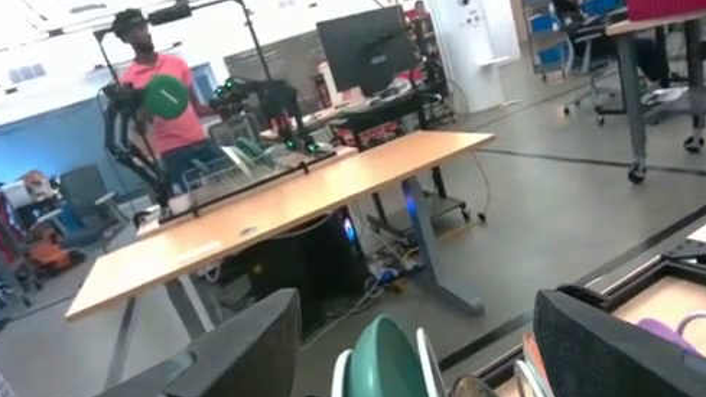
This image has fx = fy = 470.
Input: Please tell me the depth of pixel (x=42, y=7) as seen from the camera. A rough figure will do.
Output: approx. 4.5 m
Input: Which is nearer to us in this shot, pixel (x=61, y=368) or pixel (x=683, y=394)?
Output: pixel (x=683, y=394)
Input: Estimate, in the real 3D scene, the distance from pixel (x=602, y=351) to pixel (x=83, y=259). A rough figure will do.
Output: approx. 5.7 m
